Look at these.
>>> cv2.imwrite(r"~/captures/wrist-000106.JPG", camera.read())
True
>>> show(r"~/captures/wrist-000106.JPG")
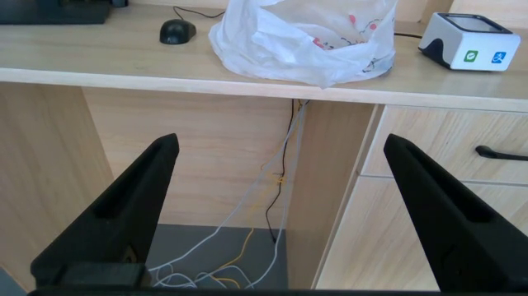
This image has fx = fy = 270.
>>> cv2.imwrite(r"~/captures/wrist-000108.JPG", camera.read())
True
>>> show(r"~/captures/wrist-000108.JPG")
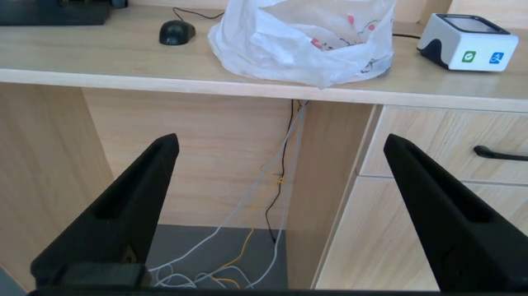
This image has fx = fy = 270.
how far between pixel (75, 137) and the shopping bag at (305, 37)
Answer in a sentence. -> In the real scene, pixel (75, 137) and the shopping bag at (305, 37) are separated by 90.1 cm, point to point.
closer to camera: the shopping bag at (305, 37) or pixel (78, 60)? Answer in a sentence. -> The nearer to the camera, of the shopping bag at (305, 37) and pixel (78, 60), is the shopping bag at (305, 37).
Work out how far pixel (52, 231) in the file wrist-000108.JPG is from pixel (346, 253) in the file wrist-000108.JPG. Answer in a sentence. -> From pixel (52, 231) in the file wrist-000108.JPG to pixel (346, 253) in the file wrist-000108.JPG it is 86.9 cm.
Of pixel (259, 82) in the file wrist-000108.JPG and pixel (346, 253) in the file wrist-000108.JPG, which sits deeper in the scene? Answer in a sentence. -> In terms of distance to the camera, between pixel (259, 82) in the file wrist-000108.JPG and pixel (346, 253) in the file wrist-000108.JPG the larger belongs to pixel (346, 253) in the file wrist-000108.JPG.
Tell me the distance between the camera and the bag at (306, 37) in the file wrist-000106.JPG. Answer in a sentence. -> The camera is separated from the bag at (306, 37) in the file wrist-000106.JPG by 26.7 cm.
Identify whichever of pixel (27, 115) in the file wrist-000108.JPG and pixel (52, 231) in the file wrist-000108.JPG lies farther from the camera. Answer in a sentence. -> Seen from the camera, of pixel (27, 115) in the file wrist-000108.JPG and pixel (52, 231) in the file wrist-000108.JPG the further one is pixel (52, 231) in the file wrist-000108.JPG.
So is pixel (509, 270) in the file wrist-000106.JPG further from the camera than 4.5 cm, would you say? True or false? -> True
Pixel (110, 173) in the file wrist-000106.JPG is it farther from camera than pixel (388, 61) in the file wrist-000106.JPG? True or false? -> True
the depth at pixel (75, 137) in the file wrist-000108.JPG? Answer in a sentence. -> Measured from the camera, pixel (75, 137) in the file wrist-000108.JPG is 88.0 cm away.
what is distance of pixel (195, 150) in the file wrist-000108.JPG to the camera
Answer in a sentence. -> The depth of pixel (195, 150) in the file wrist-000108.JPG is 102.9 cm.
